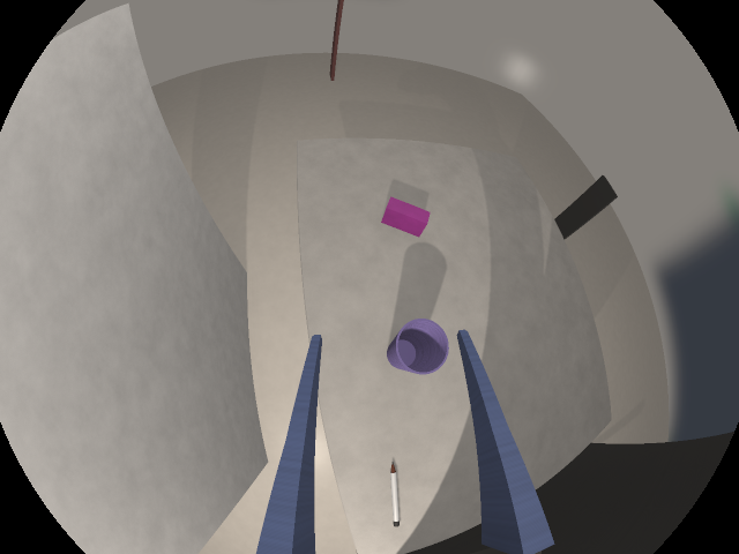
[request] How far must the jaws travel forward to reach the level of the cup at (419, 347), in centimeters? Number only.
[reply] 15.0
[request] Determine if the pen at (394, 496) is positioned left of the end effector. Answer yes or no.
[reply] No
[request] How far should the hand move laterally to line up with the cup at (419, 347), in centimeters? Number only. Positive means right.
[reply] +7.6
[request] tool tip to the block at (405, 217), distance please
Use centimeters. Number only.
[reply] 38.8
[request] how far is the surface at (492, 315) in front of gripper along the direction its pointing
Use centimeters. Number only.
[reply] 22.5
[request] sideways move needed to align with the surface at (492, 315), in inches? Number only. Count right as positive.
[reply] +9.8
